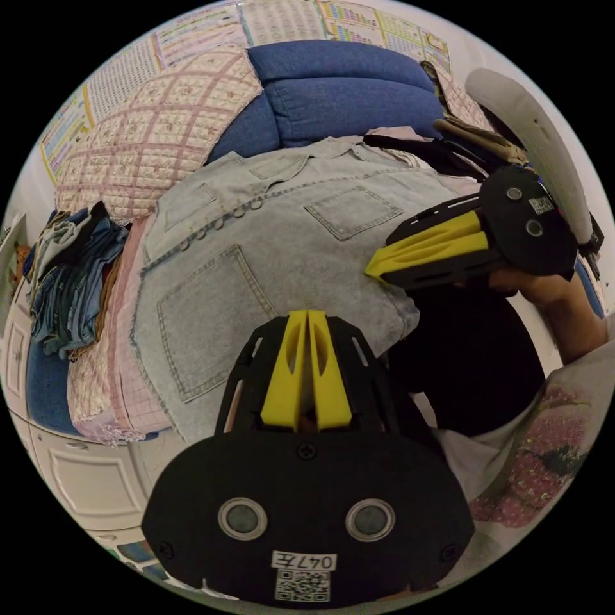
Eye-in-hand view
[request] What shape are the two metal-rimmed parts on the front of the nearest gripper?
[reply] They are round.
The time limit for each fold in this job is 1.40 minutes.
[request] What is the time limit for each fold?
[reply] 1.40 minutes
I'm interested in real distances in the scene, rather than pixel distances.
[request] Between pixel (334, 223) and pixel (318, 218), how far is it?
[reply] 0.040 m
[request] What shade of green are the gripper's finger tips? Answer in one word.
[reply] Yellow
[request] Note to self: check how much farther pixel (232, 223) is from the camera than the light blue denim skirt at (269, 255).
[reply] 0.085 m
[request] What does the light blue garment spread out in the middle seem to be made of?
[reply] It seems to be made of denim.
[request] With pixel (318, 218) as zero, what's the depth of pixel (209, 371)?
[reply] -0.107 m
